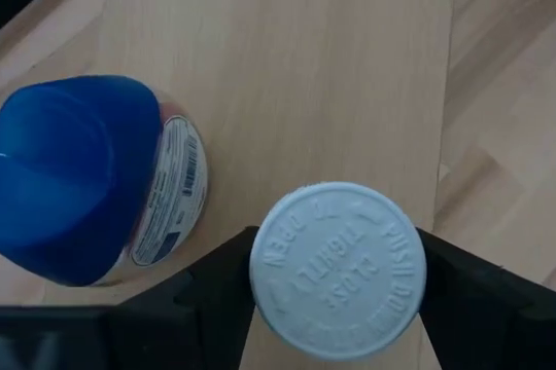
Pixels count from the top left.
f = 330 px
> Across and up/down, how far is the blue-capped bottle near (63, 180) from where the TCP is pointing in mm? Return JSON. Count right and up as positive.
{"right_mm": -73, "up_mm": 28}
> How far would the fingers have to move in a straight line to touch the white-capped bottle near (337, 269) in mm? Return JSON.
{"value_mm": 24}
